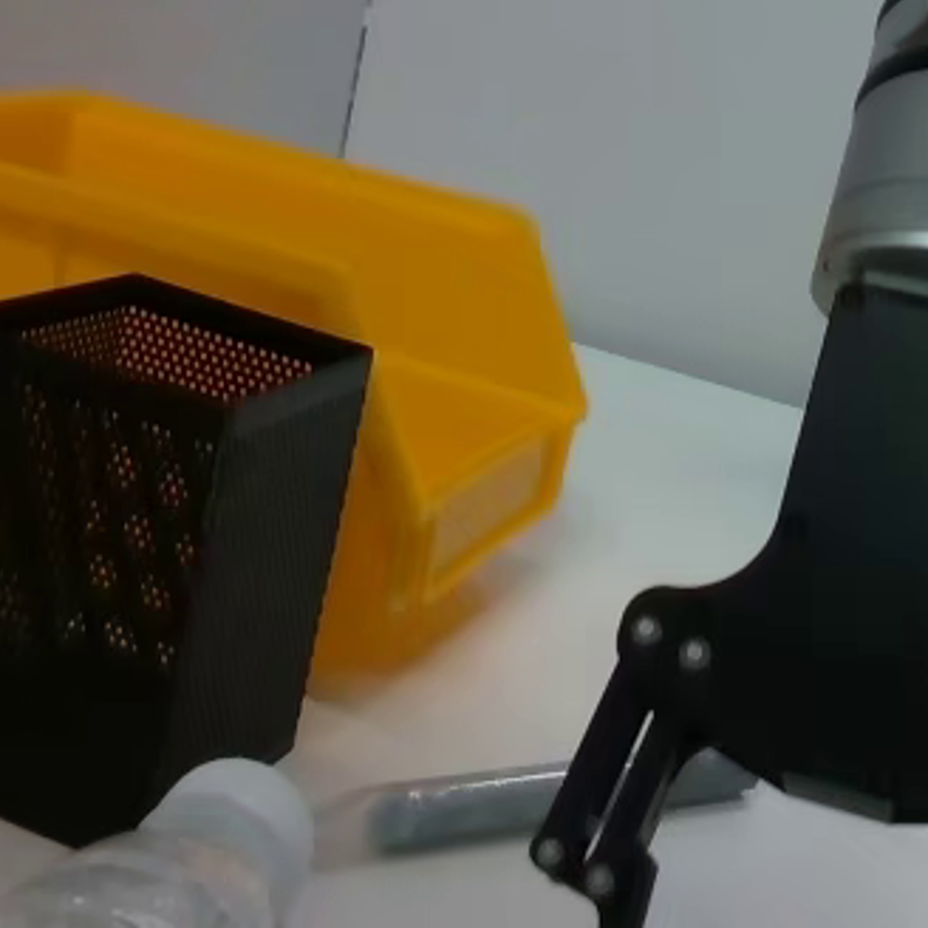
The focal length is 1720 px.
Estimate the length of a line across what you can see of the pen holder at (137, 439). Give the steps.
True size ~ 13.5 cm
Opposite edges: (59, 839), (169, 287)
Size in the image = sqrt((169 - 59)**2 + (839 - 287)**2) = 563 px
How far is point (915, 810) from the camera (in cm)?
28.3
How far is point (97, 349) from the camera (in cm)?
43.6
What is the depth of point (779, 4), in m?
0.914
